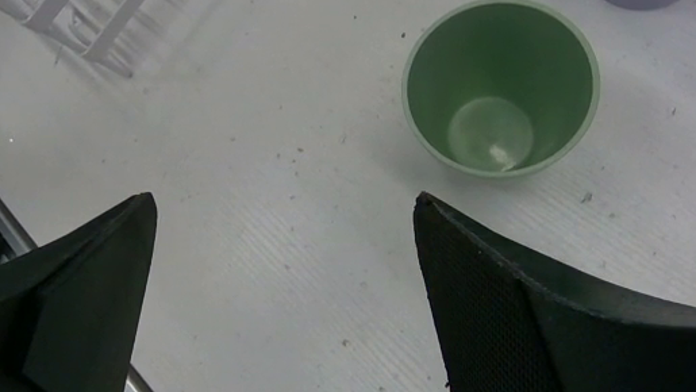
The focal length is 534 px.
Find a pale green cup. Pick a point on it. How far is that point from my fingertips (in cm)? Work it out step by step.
Where the fingertips would meet: pixel (281, 196), depth ≈ 14.9 cm
Pale green cup: pixel (501, 87), depth ≈ 30.0 cm
Ahead = object depth - fingertip depth = 30.0 - 14.9 = 15.1 cm
Right of the fingertips ≈ 12.3 cm
Down from the fingertips ≈ -4.4 cm
Straight-line distance = √(ahead² + right² + down²) = √(15.1² + 12.3² + (-4.4)²) = 20.0 cm
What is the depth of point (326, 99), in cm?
35.4
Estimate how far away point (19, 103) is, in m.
0.446
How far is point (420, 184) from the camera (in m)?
0.322
